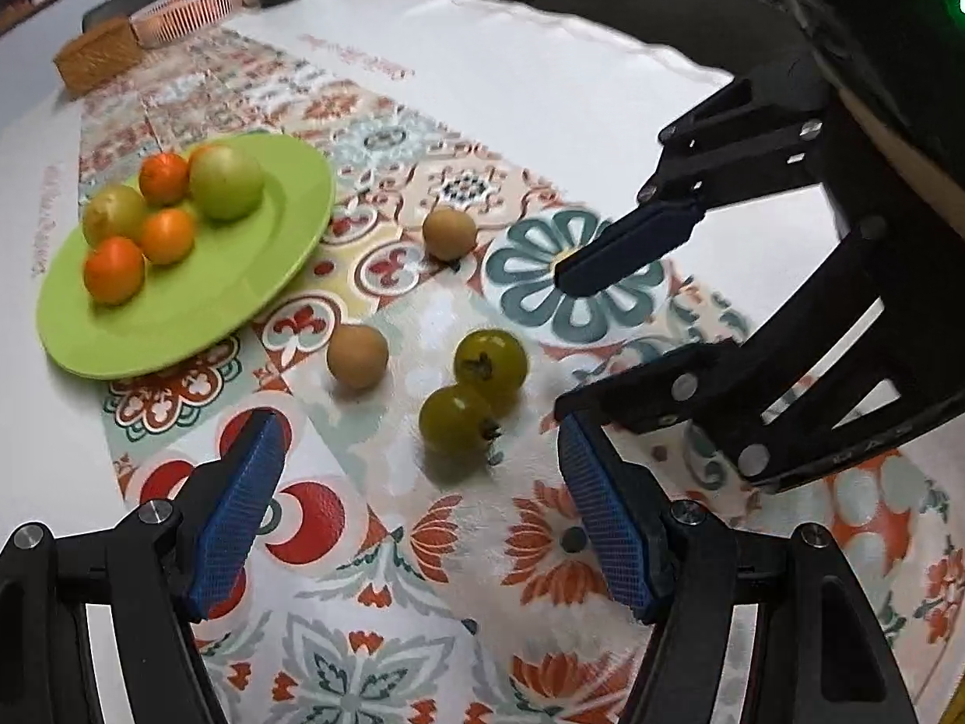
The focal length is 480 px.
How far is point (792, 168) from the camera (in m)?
0.103
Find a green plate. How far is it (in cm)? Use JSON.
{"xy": [191, 304], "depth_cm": 24.6}
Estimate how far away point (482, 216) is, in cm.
27.0
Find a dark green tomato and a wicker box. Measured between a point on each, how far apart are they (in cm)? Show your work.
Dark green tomato: pixel (454, 419), depth ≈ 16.5 cm
Wicker box: pixel (104, 50), depth ≈ 64.3 cm
Gap across the image ≈ 75.8 cm
Depth gap = 64.3 - 16.5 = 47.8 cm
Straight-line distance = sqrt(gap across the image^2 + depth gap^2) = sqrt(75.8^2 + 47.8^2) = 89.6 cm
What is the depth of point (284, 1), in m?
0.775
